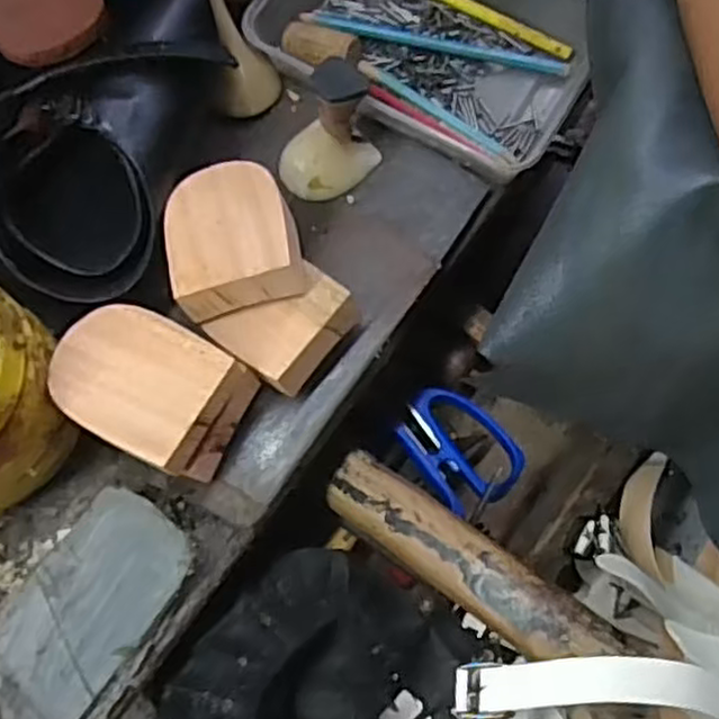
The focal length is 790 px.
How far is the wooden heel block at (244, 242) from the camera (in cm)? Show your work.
Edge pixels: (209, 166), (251, 307)
True span ≈ 6.7 cm
Span in the image = √((251 - 209)² + (307 - 166)²) = 147 px
Depth = focal length · true span / span in the image = 790 · 6.7 / 147 = 36.0 cm
